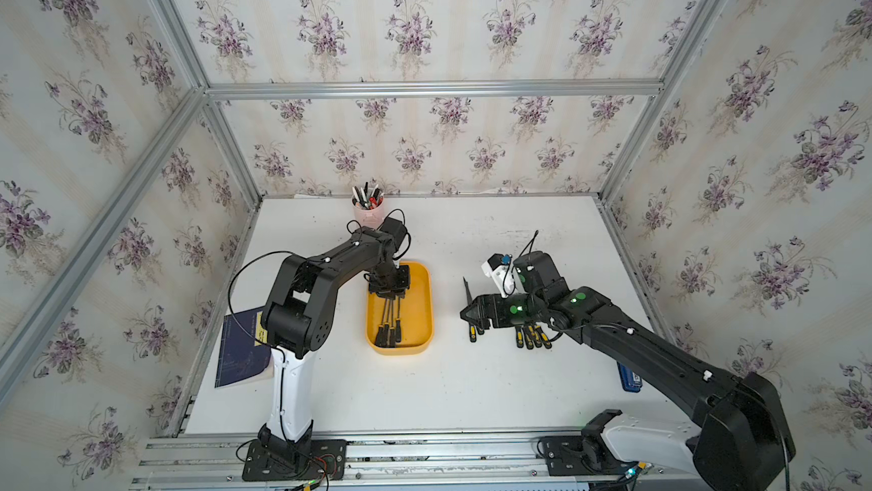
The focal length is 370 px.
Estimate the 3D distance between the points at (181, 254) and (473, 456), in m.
0.820
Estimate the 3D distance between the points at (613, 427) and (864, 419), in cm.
36.2
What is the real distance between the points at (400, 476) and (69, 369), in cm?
61.4
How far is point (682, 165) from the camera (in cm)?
93.3
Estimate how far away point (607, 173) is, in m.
1.216
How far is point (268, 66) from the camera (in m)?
0.935
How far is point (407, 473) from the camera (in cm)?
73.6
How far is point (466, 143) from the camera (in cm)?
113.0
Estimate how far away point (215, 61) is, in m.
0.919
